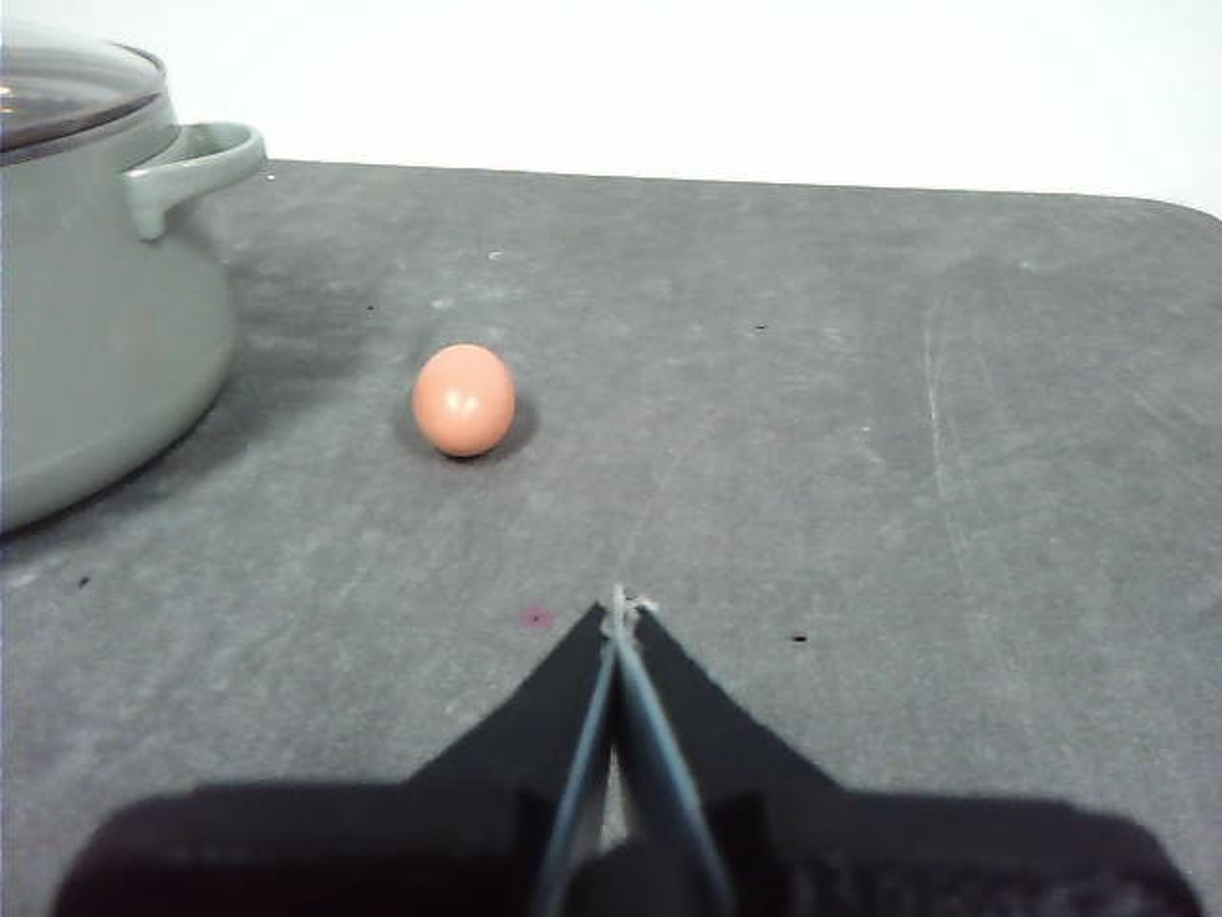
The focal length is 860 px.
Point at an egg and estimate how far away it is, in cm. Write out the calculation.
Pixel: (463, 398)
Edges: (411, 401), (516, 401)
Apparent size = 516 - 411 = 105 px
Physical size ≈ 4.3 cm
Depth = focal length × physical size / apparent size = 860 × 4.3 / 105 = 35.2 cm
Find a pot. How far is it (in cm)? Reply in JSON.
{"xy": [96, 325], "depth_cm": 29.5}
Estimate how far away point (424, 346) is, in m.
0.455
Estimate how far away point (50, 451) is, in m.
0.292
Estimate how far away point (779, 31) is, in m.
0.665
